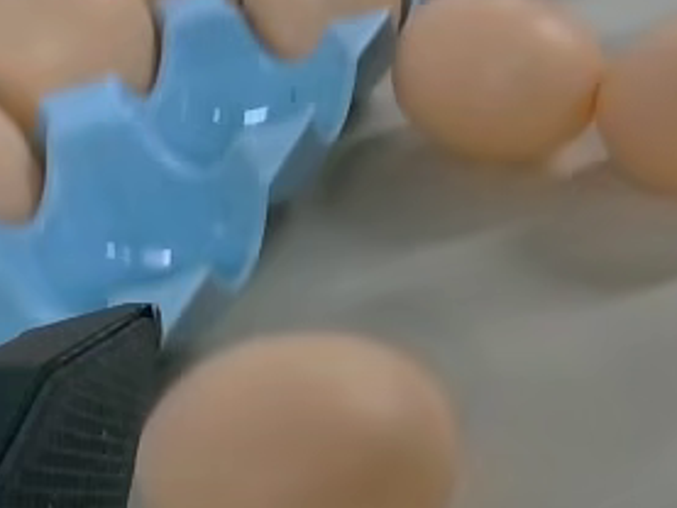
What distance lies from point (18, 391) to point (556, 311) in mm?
128

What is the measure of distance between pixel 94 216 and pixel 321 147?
1.92 inches

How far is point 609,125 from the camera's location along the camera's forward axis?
0.672ft

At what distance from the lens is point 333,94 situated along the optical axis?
0.718ft

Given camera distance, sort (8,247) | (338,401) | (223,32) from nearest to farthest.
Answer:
(338,401) → (8,247) → (223,32)

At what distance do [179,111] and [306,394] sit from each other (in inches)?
4.14

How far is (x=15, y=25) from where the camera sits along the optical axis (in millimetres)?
223

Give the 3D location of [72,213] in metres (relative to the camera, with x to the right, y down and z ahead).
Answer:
(-0.054, -0.008, 0.201)

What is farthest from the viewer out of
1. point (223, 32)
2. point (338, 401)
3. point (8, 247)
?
point (223, 32)

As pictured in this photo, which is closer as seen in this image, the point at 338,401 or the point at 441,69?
the point at 338,401

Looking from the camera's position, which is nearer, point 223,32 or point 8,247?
point 8,247

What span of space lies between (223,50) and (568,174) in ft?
0.285

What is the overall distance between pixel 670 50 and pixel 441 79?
4.8cm

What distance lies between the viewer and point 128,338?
3.80 inches

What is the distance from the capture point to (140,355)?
0.100 m

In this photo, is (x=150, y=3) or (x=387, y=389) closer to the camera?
(x=387, y=389)

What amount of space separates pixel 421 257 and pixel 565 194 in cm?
3.6

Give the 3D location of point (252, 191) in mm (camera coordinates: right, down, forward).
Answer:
(-16, -12, 190)

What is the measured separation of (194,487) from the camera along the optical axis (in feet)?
0.459

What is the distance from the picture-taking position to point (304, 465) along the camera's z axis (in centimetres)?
13.7

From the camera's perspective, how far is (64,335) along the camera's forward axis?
0.090 m

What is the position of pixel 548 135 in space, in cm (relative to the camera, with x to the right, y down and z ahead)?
(4.6, -2.6, 21.1)

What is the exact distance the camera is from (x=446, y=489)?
0.459ft
